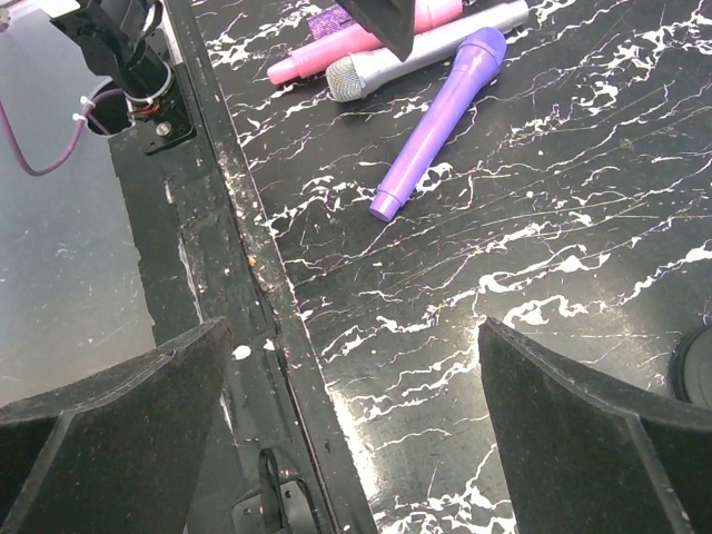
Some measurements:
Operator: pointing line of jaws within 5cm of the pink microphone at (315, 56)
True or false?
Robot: false
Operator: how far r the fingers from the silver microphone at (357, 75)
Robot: About 39.0cm from the silver microphone at (357, 75).
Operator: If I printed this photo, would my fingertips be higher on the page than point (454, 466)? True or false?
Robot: True.
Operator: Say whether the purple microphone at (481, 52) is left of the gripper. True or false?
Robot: false
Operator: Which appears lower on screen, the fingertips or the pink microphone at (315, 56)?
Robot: The fingertips are lower in the photo.
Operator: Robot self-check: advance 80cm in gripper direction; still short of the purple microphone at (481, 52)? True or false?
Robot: false
